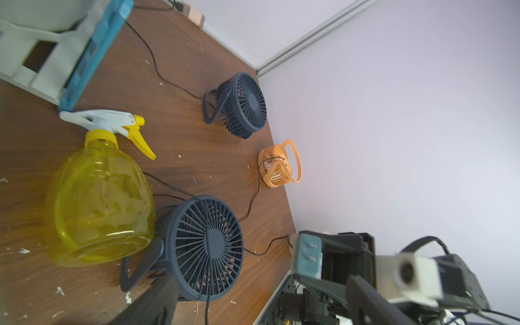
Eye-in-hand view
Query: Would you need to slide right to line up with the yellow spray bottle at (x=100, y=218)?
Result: no
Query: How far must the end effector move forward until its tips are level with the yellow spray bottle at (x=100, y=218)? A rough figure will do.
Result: 7 cm
